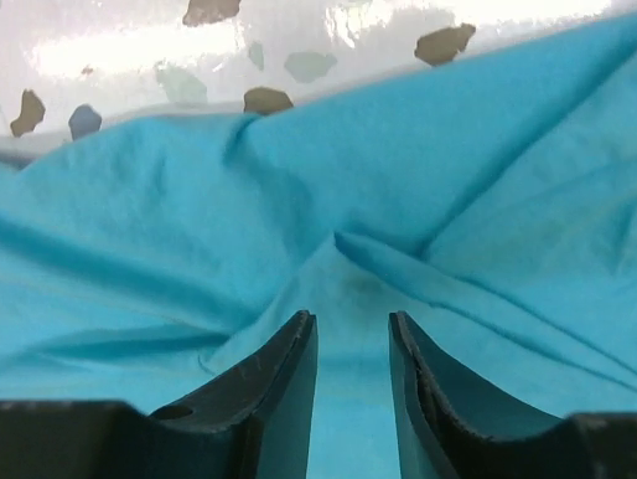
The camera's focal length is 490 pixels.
Now determine: point (88,333) or point (307,35), which is farther from the camera? point (88,333)
Depth estimate for point (99,294), please. Measure in millimetres. No need to be exact. Just the number. 195
Please report the distance between the lens and point (324,192). Measure in millimetres. No need to be exact. Just the number. 174
Quick one: depth of point (568,210)? Measure in millimetres. No need to be exact. Just the number. 150
Which one is farther, camera-wise: point (418,453) or point (155,36)? point (155,36)
Estimate, in the real 3D scene, the distance from point (99,294) to point (155,36). Measure in millimetres. No need to be exact. Just the number. 98
Next, the distance between point (88,333) and point (568,210). Measure in millimetres. No need to be exact. Just the number. 197
I'd like to know the distance between point (307,35) and point (418,453). Measure in millimetres. No need to be exact. Just the number. 135
